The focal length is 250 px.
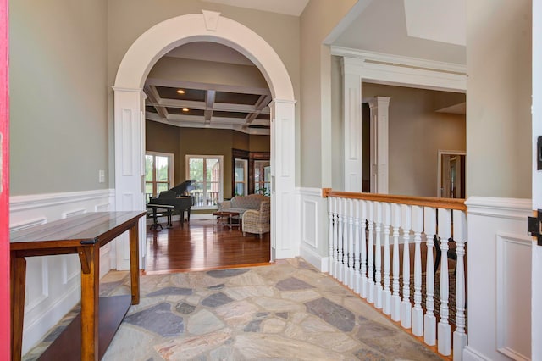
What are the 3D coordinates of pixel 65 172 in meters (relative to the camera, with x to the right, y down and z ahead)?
(-1.74, -0.07, 2.14)

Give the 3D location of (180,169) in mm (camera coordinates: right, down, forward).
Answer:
(-2960, -375, 8312)

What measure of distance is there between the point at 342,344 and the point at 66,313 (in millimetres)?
2216

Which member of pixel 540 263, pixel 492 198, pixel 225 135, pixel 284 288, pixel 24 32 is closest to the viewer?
pixel 540 263

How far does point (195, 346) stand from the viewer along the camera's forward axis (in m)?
1.72

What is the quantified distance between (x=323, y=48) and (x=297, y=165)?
1523 mm

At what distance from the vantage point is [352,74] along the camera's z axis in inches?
147

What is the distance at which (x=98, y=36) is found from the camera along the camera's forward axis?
9.32 feet

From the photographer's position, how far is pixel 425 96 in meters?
5.68

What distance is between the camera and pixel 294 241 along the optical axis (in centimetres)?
361

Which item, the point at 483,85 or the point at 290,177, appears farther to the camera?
the point at 290,177

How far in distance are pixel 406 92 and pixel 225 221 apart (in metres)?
5.79

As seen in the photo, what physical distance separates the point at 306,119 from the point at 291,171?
29.3 inches

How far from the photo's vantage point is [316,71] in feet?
10.5

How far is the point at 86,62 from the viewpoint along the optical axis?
2.54 metres

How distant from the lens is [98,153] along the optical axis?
2836 mm

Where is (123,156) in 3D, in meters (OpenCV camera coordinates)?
(-1.81, -0.30, 3.10)

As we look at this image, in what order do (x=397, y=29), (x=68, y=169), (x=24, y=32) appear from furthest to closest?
(x=397, y=29)
(x=68, y=169)
(x=24, y=32)

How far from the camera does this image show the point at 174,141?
26.8ft

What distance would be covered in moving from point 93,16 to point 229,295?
3.25 m

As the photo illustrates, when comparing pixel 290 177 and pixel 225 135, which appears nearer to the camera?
pixel 290 177

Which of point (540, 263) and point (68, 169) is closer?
point (540, 263)

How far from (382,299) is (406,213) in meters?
0.81
